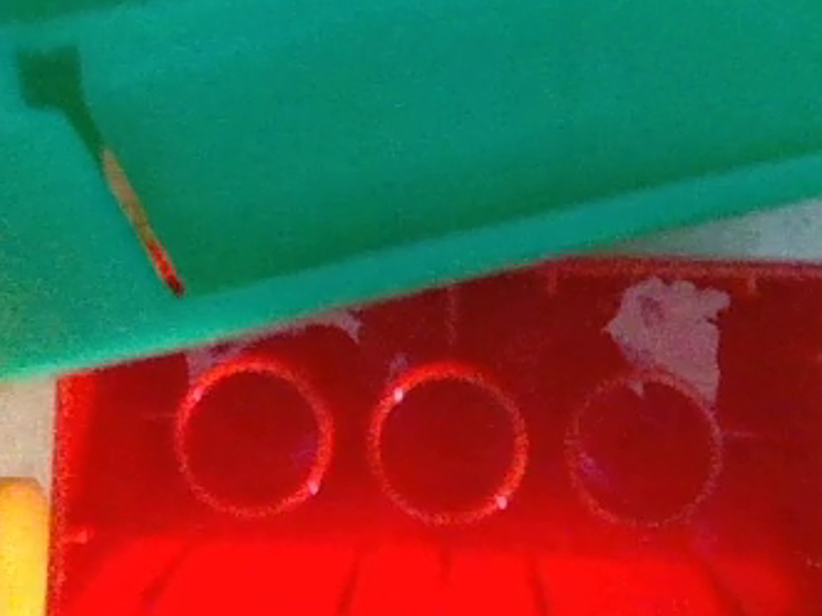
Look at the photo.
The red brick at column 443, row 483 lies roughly 10 millimetres from the fingertips.
